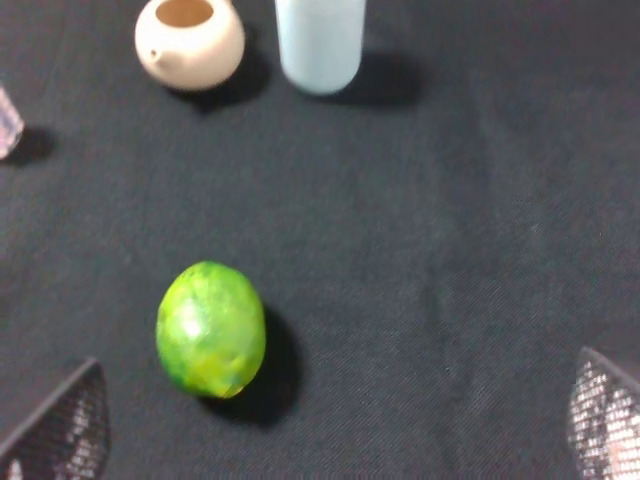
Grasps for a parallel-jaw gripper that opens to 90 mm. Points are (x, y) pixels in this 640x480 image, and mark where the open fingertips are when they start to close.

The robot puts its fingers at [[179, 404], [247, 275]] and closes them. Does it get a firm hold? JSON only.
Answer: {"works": true}

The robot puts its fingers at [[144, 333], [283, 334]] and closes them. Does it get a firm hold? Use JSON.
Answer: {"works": true}

